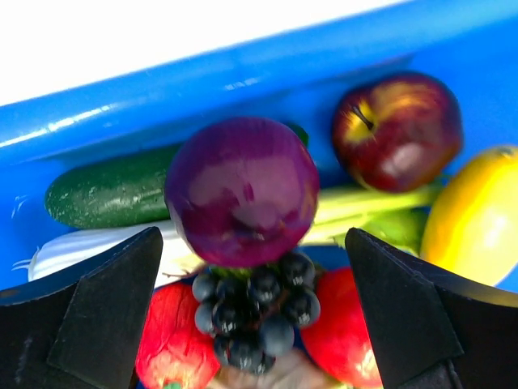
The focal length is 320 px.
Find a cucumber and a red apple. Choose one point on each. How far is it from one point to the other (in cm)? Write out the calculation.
Cucumber: at (109, 194), depth ~ 18.5 cm
Red apple: at (396, 130), depth ~ 17.5 cm
Offset in the image plane ~ 16.9 cm
Depth offset = 18.5 - 17.5 = 1.0 cm
Distance = sqrt(offset in the image plane**2 + depth offset**2) = sqrt(16.9**2 + 1.0**2) = 16.9 cm
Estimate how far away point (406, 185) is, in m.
0.191
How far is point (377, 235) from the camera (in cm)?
23.8
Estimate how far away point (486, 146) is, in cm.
20.4
